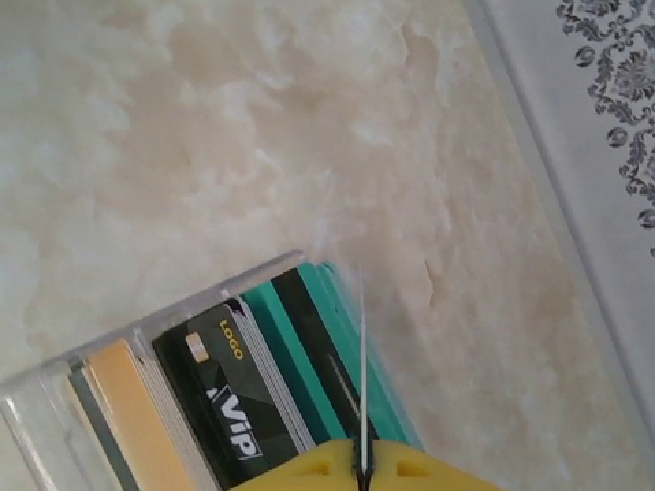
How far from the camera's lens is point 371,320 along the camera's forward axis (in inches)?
11.49

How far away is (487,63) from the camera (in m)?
0.380

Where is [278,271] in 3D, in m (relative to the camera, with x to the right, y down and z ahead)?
(-0.019, 0.010, 0.213)

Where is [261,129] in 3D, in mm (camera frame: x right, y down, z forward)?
(-35, -62, 293)

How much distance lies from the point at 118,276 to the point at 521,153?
27.4 centimetres

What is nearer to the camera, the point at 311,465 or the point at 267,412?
the point at 311,465

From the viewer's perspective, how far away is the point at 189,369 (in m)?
0.214

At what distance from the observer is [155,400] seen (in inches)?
7.31

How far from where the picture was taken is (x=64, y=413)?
22.2 cm

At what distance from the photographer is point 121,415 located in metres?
0.199

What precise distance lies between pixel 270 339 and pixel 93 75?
0.507 feet

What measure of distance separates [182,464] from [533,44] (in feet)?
1.189

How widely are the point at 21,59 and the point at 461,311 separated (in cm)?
25.8

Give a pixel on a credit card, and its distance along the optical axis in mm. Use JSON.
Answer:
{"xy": [382, 394], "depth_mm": 201}

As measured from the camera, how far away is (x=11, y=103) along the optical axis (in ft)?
0.801

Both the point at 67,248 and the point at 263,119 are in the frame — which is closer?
the point at 67,248

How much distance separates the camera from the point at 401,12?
0.356 meters

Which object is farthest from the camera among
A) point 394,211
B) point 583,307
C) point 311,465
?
point 583,307
